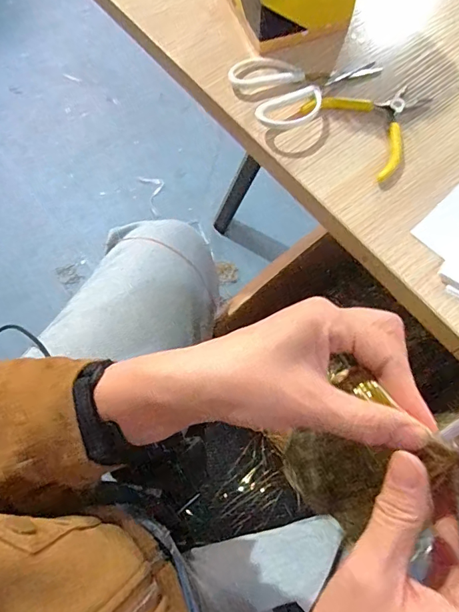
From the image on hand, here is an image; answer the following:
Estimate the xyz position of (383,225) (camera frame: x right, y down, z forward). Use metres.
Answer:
(0.128, -0.067, 0.362)

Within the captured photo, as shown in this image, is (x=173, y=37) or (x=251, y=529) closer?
(x=173, y=37)

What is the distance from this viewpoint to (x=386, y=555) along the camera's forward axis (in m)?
0.195

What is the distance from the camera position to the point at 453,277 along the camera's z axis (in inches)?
13.36

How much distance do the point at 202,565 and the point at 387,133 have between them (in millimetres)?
465

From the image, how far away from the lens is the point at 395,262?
0.348 metres

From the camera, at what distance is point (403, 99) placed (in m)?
0.411

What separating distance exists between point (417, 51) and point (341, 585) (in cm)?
46.9

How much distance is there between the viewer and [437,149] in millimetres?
391

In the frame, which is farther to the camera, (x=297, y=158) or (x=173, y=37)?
(x=173, y=37)

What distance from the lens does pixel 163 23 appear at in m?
0.454

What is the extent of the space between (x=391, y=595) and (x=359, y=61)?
1.432 ft

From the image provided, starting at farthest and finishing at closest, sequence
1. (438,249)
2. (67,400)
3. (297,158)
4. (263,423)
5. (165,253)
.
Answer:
(165,253) > (297,158) > (438,249) > (67,400) > (263,423)

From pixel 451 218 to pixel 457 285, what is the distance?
63mm

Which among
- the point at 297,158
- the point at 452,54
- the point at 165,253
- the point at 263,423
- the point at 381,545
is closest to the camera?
the point at 381,545

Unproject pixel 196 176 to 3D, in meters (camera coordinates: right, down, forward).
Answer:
(-0.097, -0.383, 1.283)

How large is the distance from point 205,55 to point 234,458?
0.457m

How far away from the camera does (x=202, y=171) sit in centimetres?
128.9

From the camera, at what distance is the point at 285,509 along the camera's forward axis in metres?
0.526

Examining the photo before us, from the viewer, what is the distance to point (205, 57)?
432mm

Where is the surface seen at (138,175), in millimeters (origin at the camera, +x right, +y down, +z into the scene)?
(-270, -388, 1289)

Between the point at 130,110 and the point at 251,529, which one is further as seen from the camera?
the point at 130,110

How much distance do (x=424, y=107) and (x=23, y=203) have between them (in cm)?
114.9
